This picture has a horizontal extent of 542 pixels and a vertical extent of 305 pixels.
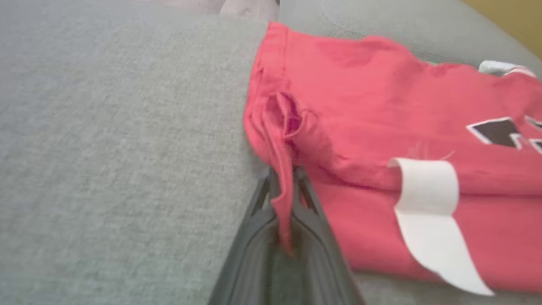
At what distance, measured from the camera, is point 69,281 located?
80mm

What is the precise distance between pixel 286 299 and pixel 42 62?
174 mm

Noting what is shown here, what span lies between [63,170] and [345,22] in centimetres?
46.9

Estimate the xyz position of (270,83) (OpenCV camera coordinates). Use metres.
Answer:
(0.000, -0.040, 0.161)

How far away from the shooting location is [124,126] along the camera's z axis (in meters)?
0.125

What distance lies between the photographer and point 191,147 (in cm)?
12.3

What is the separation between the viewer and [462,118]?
176 mm

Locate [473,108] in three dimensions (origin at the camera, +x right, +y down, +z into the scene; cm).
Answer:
(14.6, -3.2, 18.7)

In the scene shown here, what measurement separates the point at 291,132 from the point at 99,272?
0.254ft

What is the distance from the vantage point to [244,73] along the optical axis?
0.581ft

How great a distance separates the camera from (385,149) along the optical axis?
129 millimetres

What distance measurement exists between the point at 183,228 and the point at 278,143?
0.148 ft

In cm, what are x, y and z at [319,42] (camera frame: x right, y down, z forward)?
(4.0, -9.2, 22.4)

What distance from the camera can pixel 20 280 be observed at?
3.06 inches

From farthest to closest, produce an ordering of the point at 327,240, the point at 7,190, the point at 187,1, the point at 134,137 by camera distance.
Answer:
the point at 187,1, the point at 134,137, the point at 7,190, the point at 327,240

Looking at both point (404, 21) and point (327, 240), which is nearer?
point (327, 240)

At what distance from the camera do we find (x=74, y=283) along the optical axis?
0.080 meters

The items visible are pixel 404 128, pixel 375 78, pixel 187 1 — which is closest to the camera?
pixel 404 128

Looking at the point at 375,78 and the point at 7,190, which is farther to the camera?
the point at 375,78

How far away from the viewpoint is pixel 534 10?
637 millimetres

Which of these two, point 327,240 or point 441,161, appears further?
point 441,161

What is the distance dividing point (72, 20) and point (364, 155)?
8.64 inches

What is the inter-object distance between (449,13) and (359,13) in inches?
10.52
